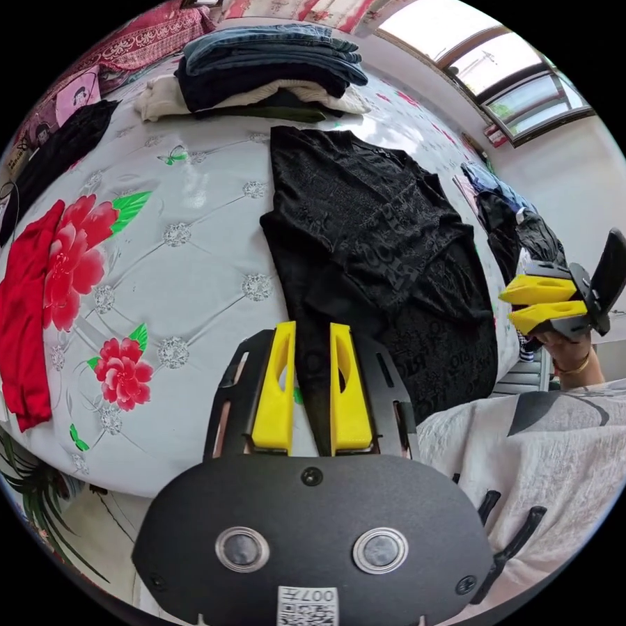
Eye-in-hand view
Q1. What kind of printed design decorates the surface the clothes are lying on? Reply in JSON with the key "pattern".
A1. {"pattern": "floral"}

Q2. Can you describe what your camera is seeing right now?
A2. A fisheye view shows a gripper with yellow fingers over a bed where clothes are laid out, with a folded stack at the back and a second yellow-fingered gripper held in a hand on the right.

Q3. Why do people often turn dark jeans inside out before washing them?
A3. It helps reduce fading and wear on the outer side of the fabric.

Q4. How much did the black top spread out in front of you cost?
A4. I can't tell what the black top cost, because the photo shows no price.

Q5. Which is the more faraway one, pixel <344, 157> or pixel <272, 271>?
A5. Pixel <344, 157>

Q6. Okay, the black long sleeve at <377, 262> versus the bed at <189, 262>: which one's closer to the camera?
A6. The bed

